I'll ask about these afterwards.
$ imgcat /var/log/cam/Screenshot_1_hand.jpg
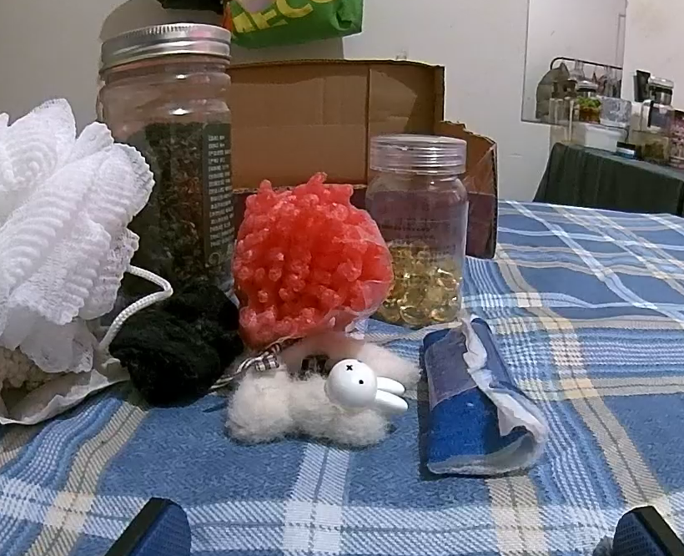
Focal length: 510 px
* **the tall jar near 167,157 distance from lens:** 19 centimetres
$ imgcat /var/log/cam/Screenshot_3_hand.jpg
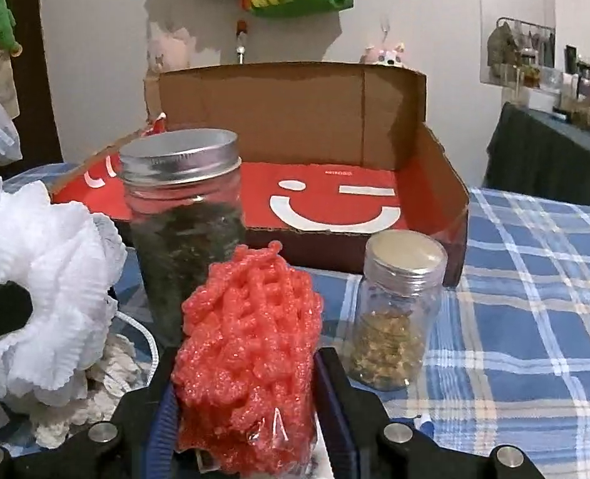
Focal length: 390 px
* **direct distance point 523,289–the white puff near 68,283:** 31 centimetres
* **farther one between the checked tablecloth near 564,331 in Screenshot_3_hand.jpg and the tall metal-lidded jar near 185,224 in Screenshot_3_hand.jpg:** The checked tablecloth
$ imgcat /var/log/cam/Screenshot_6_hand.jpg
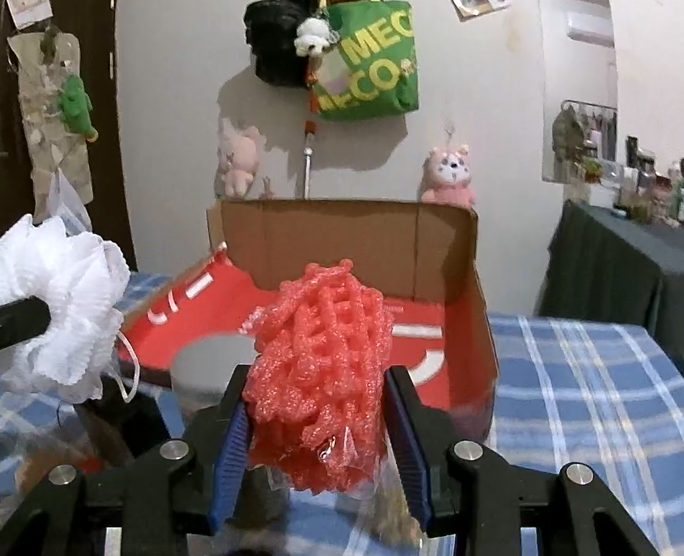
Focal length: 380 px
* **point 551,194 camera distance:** 119 centimetres
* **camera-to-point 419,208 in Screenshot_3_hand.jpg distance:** 37 centimetres
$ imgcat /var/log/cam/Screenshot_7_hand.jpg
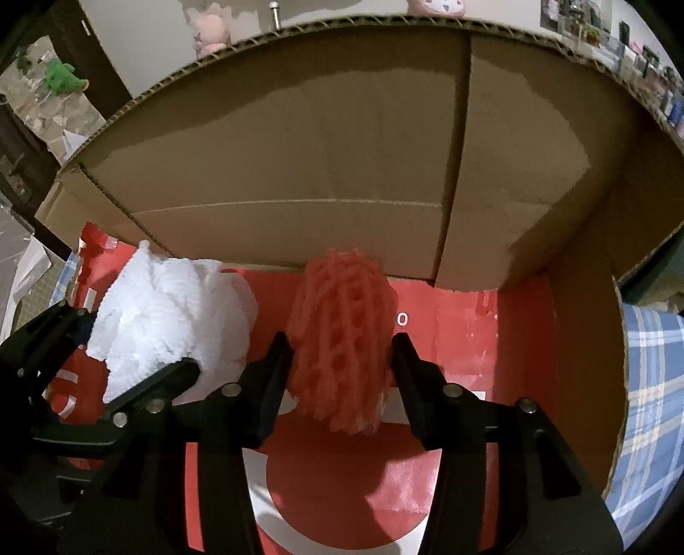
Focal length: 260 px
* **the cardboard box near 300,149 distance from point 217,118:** 3 centimetres
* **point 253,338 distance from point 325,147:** 14 centimetres
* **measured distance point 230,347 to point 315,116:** 13 centimetres
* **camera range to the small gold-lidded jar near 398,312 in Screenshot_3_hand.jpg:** 18 centimetres
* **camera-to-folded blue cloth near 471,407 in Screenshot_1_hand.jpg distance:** 13 centimetres
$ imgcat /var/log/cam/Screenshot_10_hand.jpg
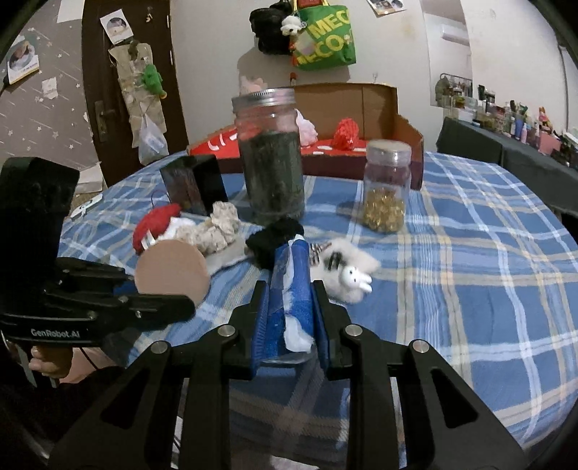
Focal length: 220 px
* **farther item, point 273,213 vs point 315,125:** Point 315,125
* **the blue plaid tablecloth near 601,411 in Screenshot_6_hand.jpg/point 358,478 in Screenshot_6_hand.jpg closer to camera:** Point 358,478 in Screenshot_6_hand.jpg
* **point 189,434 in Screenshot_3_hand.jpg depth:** 10 centimetres
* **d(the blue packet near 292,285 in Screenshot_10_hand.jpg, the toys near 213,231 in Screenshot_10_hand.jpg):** 11 centimetres
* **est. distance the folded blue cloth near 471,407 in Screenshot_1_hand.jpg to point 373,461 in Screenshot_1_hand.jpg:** 3 centimetres
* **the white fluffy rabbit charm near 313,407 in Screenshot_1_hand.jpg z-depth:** 14 centimetres
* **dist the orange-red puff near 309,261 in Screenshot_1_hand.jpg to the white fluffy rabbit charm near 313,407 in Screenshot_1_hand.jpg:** 4 centimetres
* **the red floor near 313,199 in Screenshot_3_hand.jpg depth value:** 42 centimetres
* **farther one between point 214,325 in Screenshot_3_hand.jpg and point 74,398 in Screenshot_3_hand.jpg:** Point 74,398 in Screenshot_3_hand.jpg
